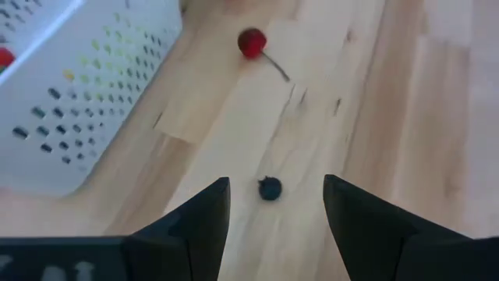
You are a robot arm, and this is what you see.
Moving the white basket located at (x=74, y=86) over to the small dark berry requires a horizontal shift in the frame to the right.
To place the white basket located at (x=74, y=86) at the red cherry, the robot would have to move it horizontally to the right in the image.
The vertical direction in the picture that takes the small dark berry to the white basket located at (x=74, y=86) is up.
Judged by distance to the camera, the white basket located at (x=74, y=86) versus the red cherry is closer.
